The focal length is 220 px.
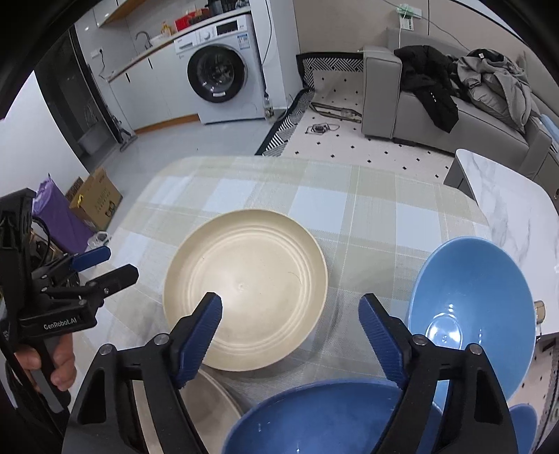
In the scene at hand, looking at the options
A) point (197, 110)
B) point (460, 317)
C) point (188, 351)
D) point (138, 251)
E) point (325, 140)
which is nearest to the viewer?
point (188, 351)

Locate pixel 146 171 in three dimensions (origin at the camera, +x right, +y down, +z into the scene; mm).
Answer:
(-1222, -590, 1466)

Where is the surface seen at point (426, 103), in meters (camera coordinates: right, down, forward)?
(0.789, -0.792, 0.857)

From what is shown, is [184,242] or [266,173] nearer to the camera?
[184,242]

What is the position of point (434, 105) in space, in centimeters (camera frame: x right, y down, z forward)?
(83.0, -77.7, 83.5)

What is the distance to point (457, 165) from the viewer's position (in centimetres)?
54.6

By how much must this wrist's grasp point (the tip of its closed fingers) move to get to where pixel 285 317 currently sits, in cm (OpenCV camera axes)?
(-0.6, 5.2, 10.6)

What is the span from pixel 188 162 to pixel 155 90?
203.2cm

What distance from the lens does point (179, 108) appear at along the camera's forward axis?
5.497 feet

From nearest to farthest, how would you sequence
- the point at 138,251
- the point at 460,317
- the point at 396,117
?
1. the point at 460,317
2. the point at 138,251
3. the point at 396,117

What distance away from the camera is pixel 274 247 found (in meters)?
0.29

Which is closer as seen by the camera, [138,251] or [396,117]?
[138,251]

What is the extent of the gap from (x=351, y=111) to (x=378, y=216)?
5.203 feet

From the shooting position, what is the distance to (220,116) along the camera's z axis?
160.3 centimetres

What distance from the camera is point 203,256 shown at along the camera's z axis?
0.29 metres

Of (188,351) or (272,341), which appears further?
(272,341)

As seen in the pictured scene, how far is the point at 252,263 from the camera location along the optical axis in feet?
0.93

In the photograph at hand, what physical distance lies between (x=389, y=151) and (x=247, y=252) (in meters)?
1.27

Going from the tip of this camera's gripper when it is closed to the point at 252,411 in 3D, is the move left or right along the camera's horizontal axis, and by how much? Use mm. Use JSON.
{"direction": "left", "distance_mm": 30}

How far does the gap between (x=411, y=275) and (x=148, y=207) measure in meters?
0.52

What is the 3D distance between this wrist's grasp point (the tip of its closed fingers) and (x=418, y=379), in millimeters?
90

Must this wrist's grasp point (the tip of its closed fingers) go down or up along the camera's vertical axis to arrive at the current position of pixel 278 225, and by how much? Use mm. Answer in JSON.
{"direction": "up", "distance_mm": 58}

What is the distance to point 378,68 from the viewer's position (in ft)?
2.64

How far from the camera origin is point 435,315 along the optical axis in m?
0.20

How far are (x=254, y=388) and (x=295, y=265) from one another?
0.16 metres

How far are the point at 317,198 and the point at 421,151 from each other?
4.246 feet

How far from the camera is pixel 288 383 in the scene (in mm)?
202
